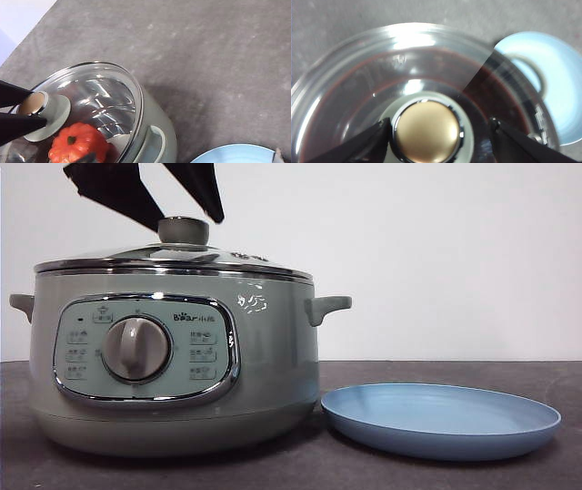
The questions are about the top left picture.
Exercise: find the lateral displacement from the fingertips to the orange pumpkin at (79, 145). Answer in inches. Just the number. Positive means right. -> -5.7
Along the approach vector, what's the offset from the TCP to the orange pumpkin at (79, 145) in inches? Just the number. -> 10.5
